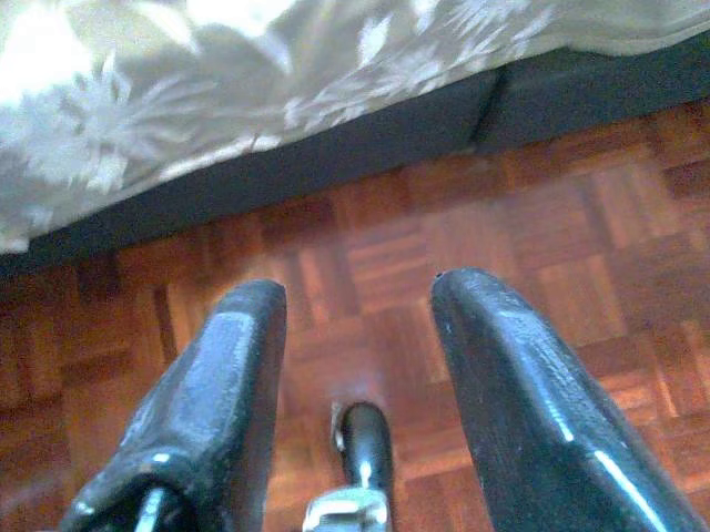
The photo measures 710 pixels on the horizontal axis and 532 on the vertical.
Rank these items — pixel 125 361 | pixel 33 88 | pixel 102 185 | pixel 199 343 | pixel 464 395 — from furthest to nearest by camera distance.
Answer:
pixel 125 361
pixel 102 185
pixel 33 88
pixel 464 395
pixel 199 343

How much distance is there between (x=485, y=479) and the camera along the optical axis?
0.259 ft

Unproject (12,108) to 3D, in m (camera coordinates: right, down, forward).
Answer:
(-0.288, -0.131, 0.375)

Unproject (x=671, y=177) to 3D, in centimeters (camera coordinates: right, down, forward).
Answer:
(52.7, -14.0, 72.5)

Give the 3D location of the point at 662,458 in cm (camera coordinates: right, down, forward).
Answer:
(47.1, 29.7, 66.9)

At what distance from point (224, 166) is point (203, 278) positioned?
0.262 metres

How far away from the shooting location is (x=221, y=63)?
15.04 inches

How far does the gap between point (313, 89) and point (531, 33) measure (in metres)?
0.231

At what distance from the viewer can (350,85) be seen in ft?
1.498

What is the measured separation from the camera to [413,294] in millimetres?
718

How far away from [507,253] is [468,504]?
39.0 centimetres

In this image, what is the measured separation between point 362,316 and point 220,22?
47.7 centimetres

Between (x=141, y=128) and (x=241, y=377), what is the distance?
1.447ft

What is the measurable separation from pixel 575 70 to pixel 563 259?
304 millimetres

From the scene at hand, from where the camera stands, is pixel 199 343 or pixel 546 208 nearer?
pixel 199 343

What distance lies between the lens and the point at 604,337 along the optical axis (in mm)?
696

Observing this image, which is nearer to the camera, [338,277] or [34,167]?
[34,167]

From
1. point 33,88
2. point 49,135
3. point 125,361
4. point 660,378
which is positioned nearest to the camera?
point 33,88

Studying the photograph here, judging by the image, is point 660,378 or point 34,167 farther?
point 660,378

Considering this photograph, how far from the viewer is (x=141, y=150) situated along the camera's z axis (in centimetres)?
46.3

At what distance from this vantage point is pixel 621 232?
2.348 feet

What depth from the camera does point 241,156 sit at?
0.556 m

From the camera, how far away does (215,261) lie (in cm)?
76.1
